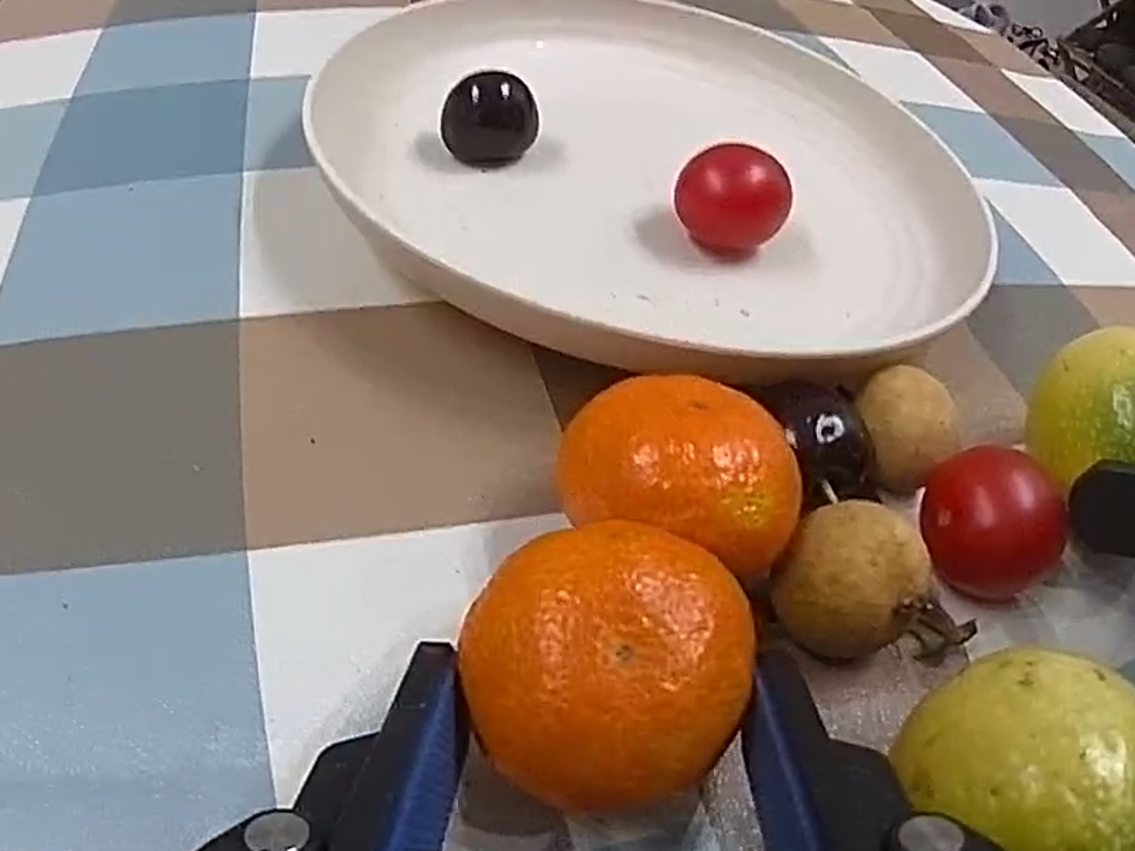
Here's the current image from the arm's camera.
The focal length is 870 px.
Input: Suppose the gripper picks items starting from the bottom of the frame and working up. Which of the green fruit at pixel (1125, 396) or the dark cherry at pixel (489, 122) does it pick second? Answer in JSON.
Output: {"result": "the dark cherry"}
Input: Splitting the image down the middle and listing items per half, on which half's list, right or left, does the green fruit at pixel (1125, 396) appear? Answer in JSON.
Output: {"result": "right"}
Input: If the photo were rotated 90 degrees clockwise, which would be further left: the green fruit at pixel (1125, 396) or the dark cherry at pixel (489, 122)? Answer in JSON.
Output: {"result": "the green fruit"}
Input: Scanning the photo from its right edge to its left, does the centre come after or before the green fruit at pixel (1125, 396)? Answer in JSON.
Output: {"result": "after"}
